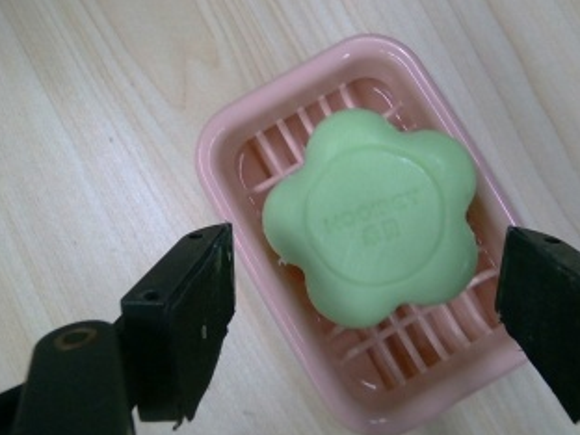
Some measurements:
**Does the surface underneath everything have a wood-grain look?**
Yes, it has a pale wood-grain pattern.

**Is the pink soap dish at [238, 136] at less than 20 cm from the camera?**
Yes.

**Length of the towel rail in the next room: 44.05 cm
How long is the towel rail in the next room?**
The towel rail in the next room is 44.05 cm long.

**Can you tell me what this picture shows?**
A pale green, flower-shaped bar of soap sits in a pink slatted dish on a light wood-grain surface, with black gripper fingers on either side.

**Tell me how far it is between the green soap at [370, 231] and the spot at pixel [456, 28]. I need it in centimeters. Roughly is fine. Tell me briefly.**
approx 11 cm

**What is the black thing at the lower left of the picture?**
It looks like one of the gripper's own fingers.

